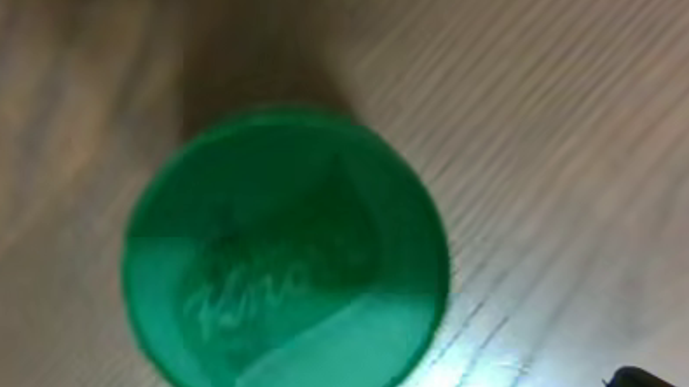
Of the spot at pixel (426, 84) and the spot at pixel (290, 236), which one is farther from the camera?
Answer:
Of the spot at pixel (290, 236) and the spot at pixel (426, 84), the one farther from the camera is the spot at pixel (426, 84).
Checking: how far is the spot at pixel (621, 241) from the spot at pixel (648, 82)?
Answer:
The real-world distance between the spot at pixel (621, 241) and the spot at pixel (648, 82) is approximately 2.1 in.
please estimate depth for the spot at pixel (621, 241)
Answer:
The photo places the spot at pixel (621, 241) at a depth of 8.0 in.
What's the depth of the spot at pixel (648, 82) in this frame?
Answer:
The depth at the spot at pixel (648, 82) is 7.7 in.
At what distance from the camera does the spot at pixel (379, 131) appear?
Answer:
The distance from the camera to the spot at pixel (379, 131) is 7.5 in.
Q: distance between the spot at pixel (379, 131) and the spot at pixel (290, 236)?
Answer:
The actual distance between the spot at pixel (379, 131) and the spot at pixel (290, 236) is close to 3.5 in.
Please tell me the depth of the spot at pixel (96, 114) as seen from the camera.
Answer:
Seen from the camera, the spot at pixel (96, 114) lies at a depth of 7.1 in.
